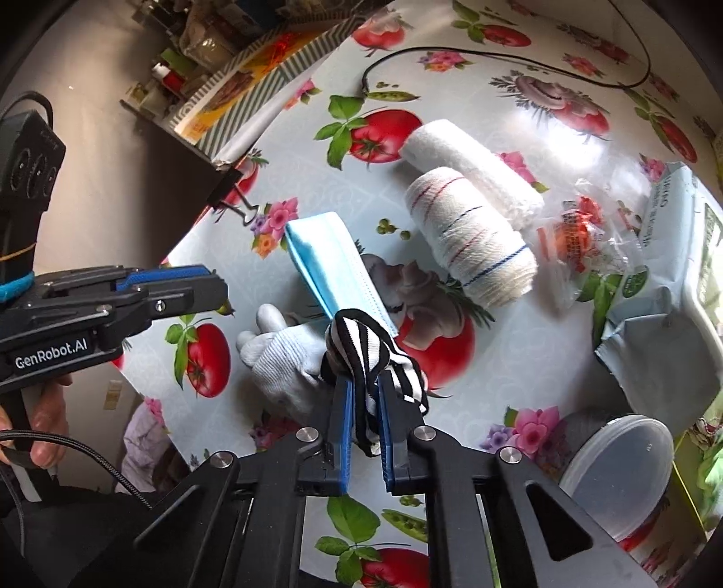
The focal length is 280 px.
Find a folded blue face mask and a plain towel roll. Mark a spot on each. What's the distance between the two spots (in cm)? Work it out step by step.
Folded blue face mask: at (329, 262), depth ≈ 14.4 cm
Plain towel roll: at (470, 163), depth ≈ 14.7 cm
Difference across the image ≈ 10.7 cm
Depth difference = 14.7 - 14.4 = 0.3 cm
Straight-line distance = sqrt(difference across the image^2 + depth difference^2) = sqrt(10.7^2 + 0.3^2) = 10.7 cm
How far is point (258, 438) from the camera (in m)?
0.190
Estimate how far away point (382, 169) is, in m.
0.195
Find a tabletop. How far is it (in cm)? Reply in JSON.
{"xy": [301, 169], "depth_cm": 22.3}
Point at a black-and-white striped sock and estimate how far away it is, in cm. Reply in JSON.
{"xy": [366, 348], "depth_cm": 11.7}
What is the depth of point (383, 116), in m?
0.205
